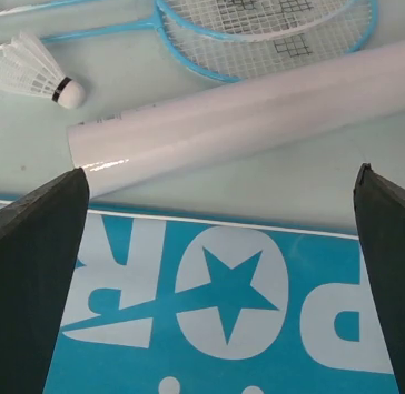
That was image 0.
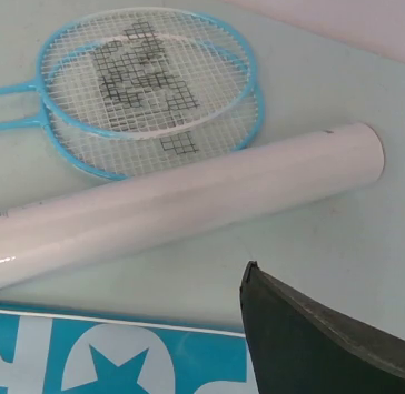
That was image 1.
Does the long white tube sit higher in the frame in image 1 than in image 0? no
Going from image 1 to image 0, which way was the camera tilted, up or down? down
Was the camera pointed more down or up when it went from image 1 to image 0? down
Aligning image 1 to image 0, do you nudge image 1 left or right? right
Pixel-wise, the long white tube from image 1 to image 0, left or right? right
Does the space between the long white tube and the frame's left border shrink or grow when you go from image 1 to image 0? grow
